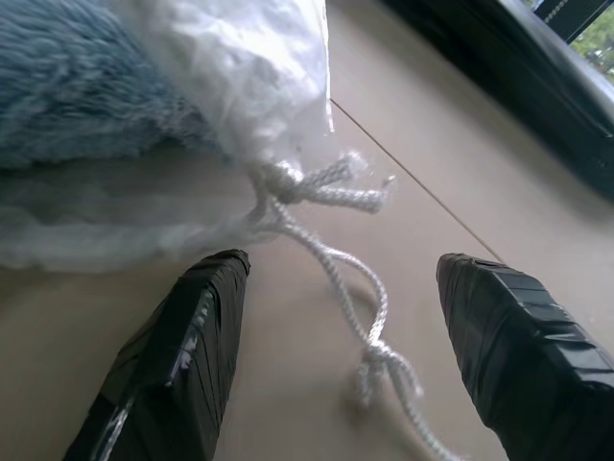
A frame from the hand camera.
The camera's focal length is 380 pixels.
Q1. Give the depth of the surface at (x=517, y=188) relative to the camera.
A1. 219 millimetres

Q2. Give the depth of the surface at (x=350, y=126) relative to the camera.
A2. 189 millimetres

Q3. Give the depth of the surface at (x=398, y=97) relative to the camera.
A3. 226 millimetres

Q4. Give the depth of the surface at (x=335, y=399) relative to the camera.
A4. 100 millimetres

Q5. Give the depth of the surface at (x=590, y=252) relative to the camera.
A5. 211 millimetres

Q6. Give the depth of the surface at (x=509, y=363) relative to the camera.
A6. 66 millimetres

